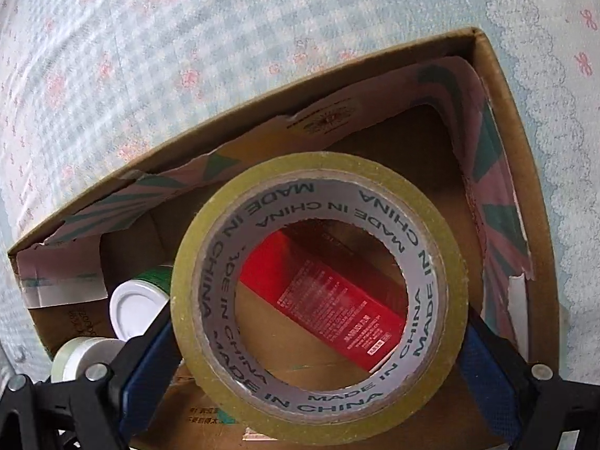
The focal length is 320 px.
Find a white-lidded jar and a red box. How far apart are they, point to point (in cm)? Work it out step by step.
White-lidded jar: at (136, 302), depth ≈ 18.5 cm
Red box: at (302, 269), depth ≈ 16.5 cm
Offset in the image plane ≈ 11.7 cm
Depth offset = 18.5 − 16.5 = 2.0 cm
Total distance = √(offset in the image plane² + depth offset²) = √(11.7² + 2.0²) = 11.9 cm
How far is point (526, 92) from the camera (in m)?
0.153
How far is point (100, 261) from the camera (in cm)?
23.8
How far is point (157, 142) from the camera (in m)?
0.216
